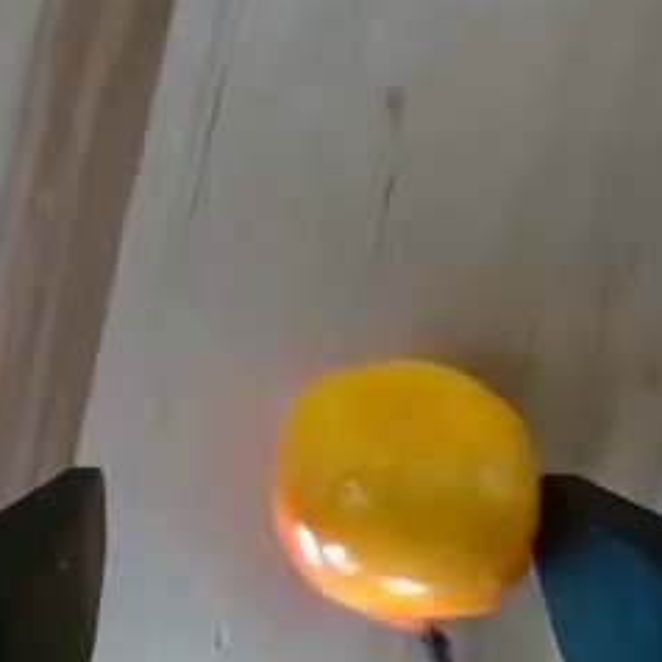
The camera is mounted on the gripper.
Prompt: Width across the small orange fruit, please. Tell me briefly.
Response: The small orange fruit is roughly 3.1 centimeters across.

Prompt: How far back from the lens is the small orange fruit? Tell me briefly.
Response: The estimated depth of the small orange fruit from the camera is 9.9 centimeters.

